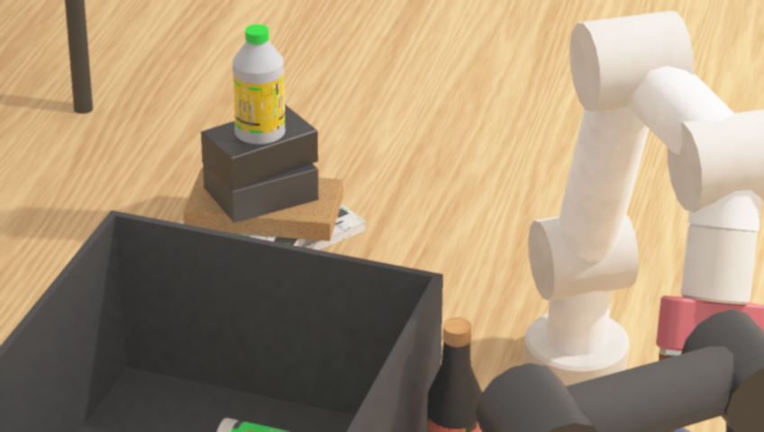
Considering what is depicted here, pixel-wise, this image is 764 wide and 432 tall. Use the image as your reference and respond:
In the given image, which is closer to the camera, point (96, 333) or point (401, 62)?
point (96, 333)

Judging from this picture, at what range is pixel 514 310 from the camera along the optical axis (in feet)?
8.828

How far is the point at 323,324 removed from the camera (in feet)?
8.041

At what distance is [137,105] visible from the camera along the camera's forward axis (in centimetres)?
311.5

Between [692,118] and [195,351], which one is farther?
[195,351]

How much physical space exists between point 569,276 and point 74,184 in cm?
79.4

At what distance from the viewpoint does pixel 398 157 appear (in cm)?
299.9

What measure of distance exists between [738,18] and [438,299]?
3.838 ft

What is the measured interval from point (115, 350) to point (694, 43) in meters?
1.162

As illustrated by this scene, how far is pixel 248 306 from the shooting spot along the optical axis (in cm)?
247.3

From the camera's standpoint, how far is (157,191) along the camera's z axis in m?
2.921

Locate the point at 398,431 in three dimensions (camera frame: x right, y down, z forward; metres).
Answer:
(0.018, 0.231, 2.304)

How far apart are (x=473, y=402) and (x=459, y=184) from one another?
0.682 meters

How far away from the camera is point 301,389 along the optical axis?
8.245ft

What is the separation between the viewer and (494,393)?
175.7 cm

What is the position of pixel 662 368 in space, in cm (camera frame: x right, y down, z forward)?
(23.7, 12.9, 181.5)

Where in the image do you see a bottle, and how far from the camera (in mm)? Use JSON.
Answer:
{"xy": [454, 383], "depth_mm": 2289}

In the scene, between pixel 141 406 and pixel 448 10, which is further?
pixel 448 10
